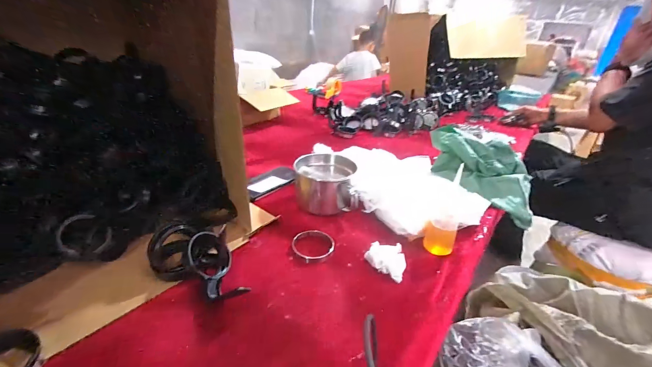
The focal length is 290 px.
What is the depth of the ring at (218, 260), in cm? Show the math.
Edge pixels: (199, 231), (228, 298)
Physical size ≈ 10.5 cm
Size in the image = √((228 - 199)² + (298 - 231)²) = 73 px
Depth = focal length × physical size / size in the image = 290 × 10.5 / 73 = 41.7 cm
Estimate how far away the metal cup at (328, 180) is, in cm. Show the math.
Edge pixels: (293, 168), (357, 168)
Physical size ≈ 13.0 cm
Size in the image = 357 - 293 = 64 px
Depth = focal length × physical size / size in the image = 290 × 13.0 / 64 = 58.9 cm
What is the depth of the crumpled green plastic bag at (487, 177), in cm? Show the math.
Edge pixels: (430, 132), (529, 195)
Physical size ≈ 28.8 cm
Size in the image = √((529 - 430)² + (195 - 132)²) = 117 px
Depth = focal length × physical size / size in the image = 290 × 28.8 / 117 = 71.4 cm
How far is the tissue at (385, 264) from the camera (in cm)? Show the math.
Edge pixels: (364, 257), (405, 257)
Physical size ≈ 6.7 cm
Size in the image = 405 - 364 = 41 px
Depth = focal length × physical size / size in the image = 290 × 6.7 / 41 = 47.4 cm
